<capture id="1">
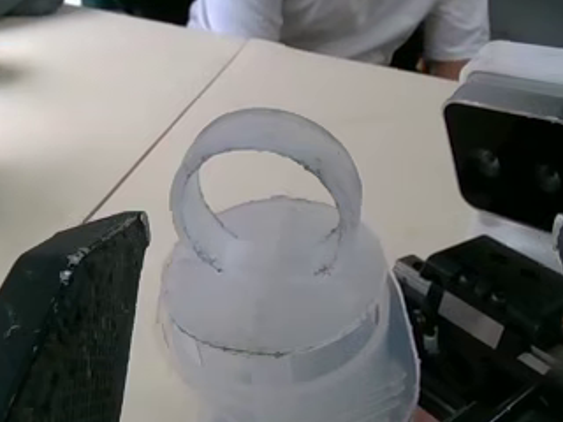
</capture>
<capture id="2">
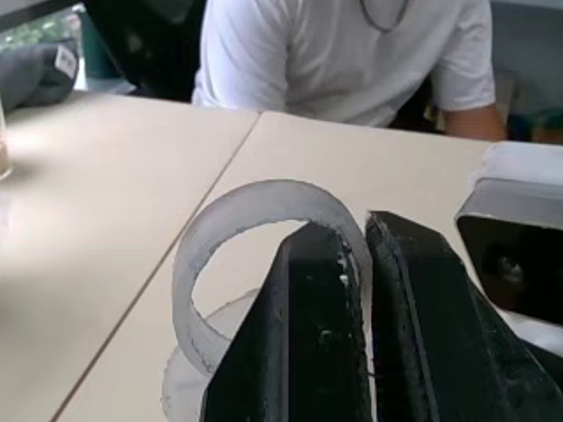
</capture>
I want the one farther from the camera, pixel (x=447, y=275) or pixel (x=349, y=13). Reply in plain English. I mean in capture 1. Pixel (x=349, y=13), I'd say.
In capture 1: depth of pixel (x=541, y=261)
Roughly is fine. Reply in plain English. Estimated at 21 cm.
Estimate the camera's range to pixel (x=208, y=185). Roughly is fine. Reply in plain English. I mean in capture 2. Approximately 59 cm.
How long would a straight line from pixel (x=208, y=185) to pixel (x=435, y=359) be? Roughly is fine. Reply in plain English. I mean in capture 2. Around 53 cm.
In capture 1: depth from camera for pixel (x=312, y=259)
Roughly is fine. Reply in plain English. About 12 cm from the camera.
